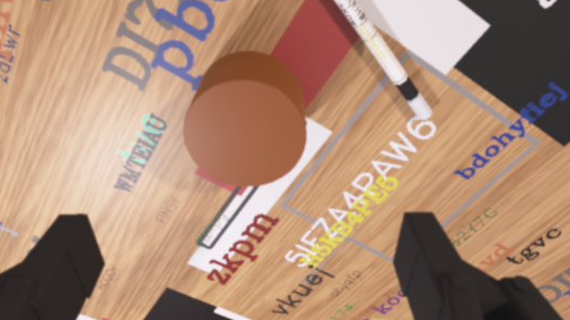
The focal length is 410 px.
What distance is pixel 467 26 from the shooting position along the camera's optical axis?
7.88 inches

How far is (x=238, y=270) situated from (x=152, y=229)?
0.068 m

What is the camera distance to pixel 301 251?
0.283 m

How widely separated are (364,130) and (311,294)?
143mm

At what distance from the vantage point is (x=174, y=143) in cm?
23.4

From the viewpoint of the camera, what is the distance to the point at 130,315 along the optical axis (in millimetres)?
320

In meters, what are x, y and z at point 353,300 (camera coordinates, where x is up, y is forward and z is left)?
(-0.108, 0.311, -0.052)

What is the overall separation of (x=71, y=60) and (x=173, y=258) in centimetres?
14.7

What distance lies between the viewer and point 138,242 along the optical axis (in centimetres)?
27.7

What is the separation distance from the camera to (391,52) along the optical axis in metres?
0.203

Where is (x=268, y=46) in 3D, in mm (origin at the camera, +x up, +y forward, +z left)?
(57, 204, 8)

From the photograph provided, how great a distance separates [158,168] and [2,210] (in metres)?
0.112

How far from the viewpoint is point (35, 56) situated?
206 mm

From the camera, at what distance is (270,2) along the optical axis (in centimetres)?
19.3
